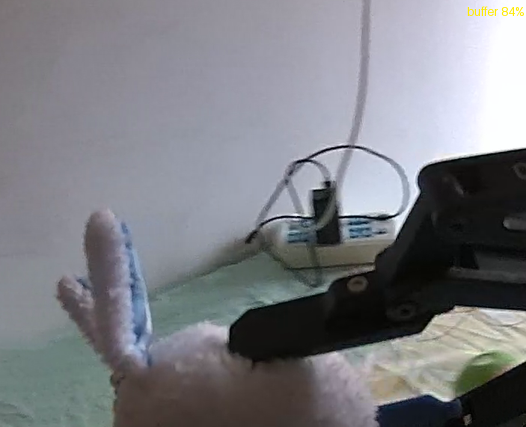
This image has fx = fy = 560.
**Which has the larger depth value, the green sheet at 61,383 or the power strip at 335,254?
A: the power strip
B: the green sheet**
A

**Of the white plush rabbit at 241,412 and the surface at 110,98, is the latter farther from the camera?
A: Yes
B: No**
A

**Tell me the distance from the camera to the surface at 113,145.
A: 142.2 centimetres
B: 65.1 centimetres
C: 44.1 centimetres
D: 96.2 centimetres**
B

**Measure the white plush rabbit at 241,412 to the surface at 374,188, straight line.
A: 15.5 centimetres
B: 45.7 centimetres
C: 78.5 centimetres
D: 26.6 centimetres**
C

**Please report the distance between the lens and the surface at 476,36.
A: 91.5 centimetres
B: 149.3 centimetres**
A

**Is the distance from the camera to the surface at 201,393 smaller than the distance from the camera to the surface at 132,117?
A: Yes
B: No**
A

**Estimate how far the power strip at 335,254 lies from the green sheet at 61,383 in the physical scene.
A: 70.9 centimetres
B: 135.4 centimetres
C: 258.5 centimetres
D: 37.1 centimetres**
D

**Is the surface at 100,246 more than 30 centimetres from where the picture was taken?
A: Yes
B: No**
B

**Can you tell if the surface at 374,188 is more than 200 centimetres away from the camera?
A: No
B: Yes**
A

